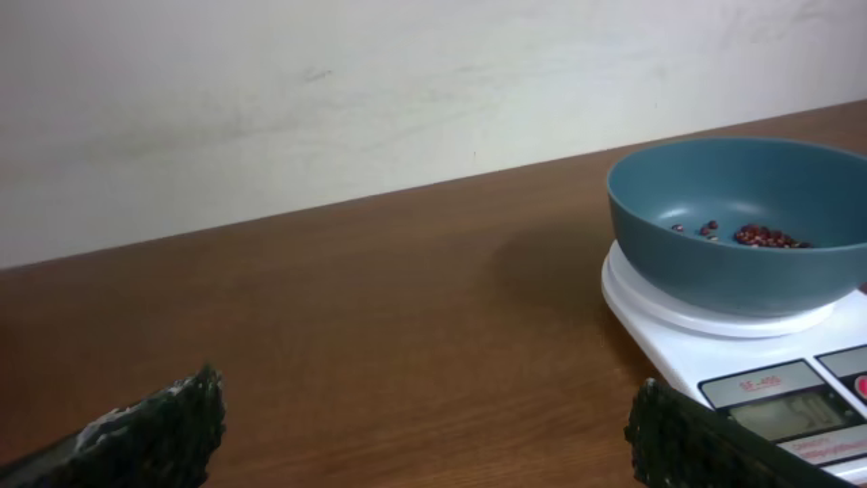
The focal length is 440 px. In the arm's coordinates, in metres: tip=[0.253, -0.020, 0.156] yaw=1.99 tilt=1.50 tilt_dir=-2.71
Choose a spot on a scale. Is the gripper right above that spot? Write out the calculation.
Scale: pixel (772, 370)
Where the gripper would land: below the picture
Gap right in the picture ~ 0.179 m
Gap up in the picture ~ 0.119 m
Picture right, in the arm's axes = (cos(yaw), sin(yaw)) = (cos(1.99), sin(1.99)) = (-0.407, 0.913)
Picture up, in the arm's axes = (-sin(yaw), cos(yaw)) = (-0.913, -0.407)
Move = gap right * picture right + gap up * picture up = 0.179 * (-0.407, 0.913) + 0.119 * (-0.913, -0.407) = (-0.181, 0.115) m
Goal = tip + move = (0.253, -0.020) + (-0.181, 0.115) = (0.072, 0.095) m
Length of the move = sqrt((-0.181)**2 + 0.115**2) = 0.214 m
Lined up (within 0.02 m)? 0.214 >= 0.02, so no
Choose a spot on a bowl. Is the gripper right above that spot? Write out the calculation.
Bowl: pixel (787, 185)
Where the gripper would land: below the picture
Gap right in the picture ~ 0.258 m
Gap up in the picture ~ 0.244 m
Picture right, in the arm's axes = (cos(yaw), sin(yaw)) = (cos(1.99), sin(1.99)) = (-0.407, 0.913)
Picture up, in the arm's axes = (-sin(yaw), cos(yaw)) = (-0.913, -0.407)
Move = gap right * picture right + gap up * picture up = 0.258 * (-0.407, 0.913) + 0.244 * (-0.913, -0.407) = (-0.328, 0.136) m
Goal = tip + move = (0.253, -0.020) + (-0.328, 0.136) = (-0.075, 0.116) m
Length of the move = sqrt((-0.328)**2 + 0.136**2) = 0.355 m
Lined up (within 0.02 m)? 0.355 >= 0.02, so no
